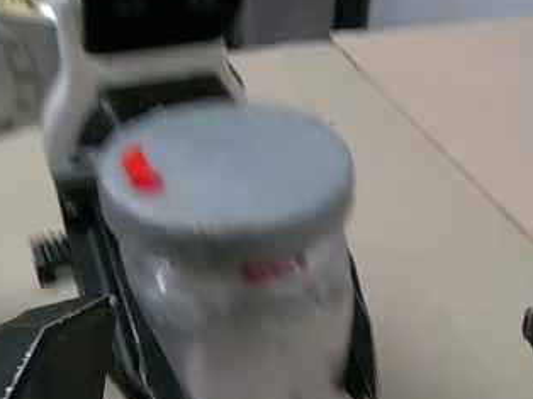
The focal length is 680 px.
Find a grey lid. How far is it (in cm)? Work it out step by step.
Pixel: (253, 180)
Edge pixels: (99, 182), (352, 182)
Apparent size = 352 - 99 = 253 px
True size ~ 4.5 cm
Distance = focal length * true size / apparent size = 680 * 4.5 / 253 = 12.1 cm
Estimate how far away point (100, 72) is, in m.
0.182
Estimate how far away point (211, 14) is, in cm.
17.3
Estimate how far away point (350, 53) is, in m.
0.689
